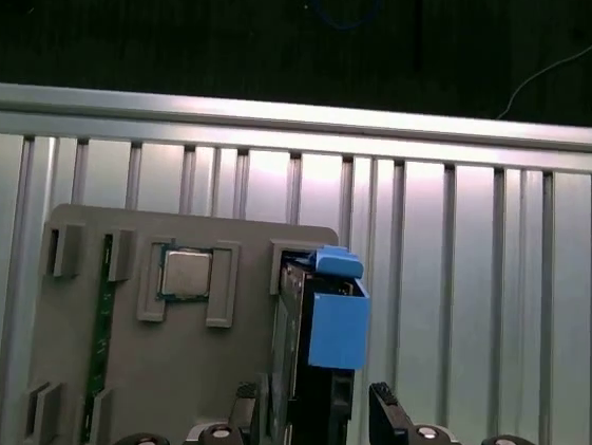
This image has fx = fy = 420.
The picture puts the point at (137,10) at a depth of 1083mm.
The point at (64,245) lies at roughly 268mm from the camera.
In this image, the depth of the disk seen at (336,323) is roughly 151mm.
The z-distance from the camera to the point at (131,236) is 288mm.
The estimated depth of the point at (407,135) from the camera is 322mm.
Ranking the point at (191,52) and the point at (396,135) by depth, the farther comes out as the point at (191,52).
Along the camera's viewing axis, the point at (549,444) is 311mm out.
